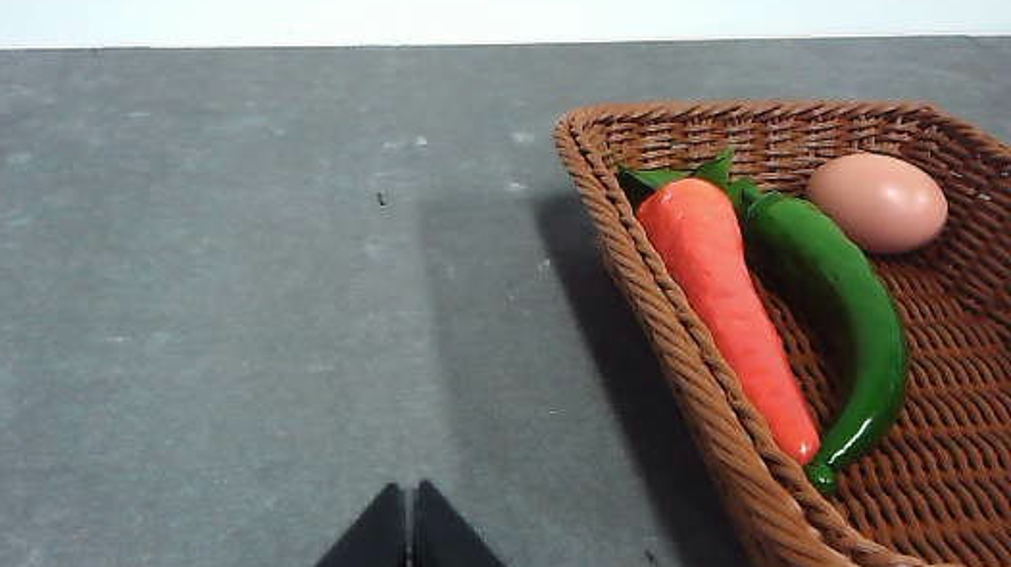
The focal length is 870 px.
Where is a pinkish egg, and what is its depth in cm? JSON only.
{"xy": [877, 202], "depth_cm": 38.8}
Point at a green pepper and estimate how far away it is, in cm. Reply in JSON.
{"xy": [848, 306], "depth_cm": 32.2}
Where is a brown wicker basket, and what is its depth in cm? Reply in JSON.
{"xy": [704, 414], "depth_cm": 23.4}
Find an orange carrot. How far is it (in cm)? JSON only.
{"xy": [733, 306], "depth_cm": 31.3}
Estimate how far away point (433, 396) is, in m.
0.335
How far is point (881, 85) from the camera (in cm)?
65.4
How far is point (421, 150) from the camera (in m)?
0.540
